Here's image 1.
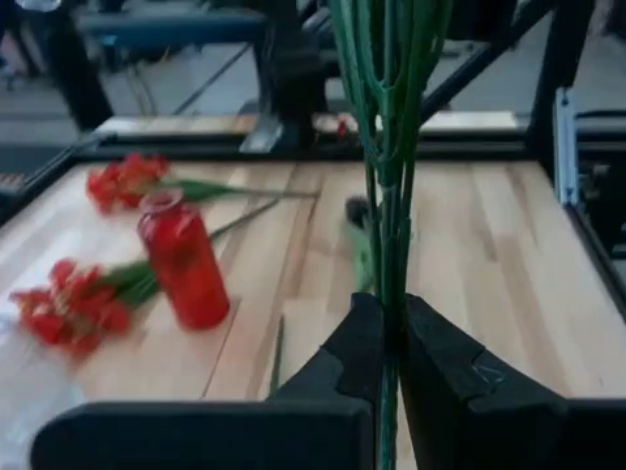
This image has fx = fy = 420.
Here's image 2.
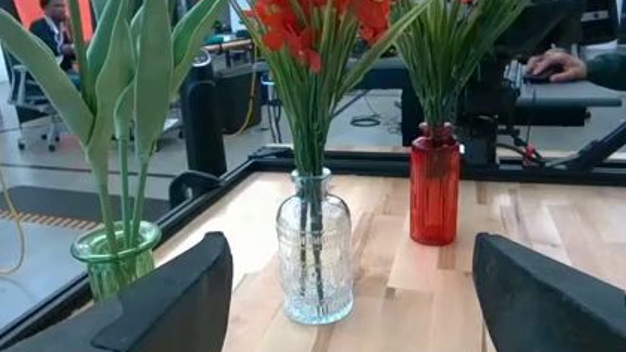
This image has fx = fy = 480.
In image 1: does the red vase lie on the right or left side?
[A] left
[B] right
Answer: A
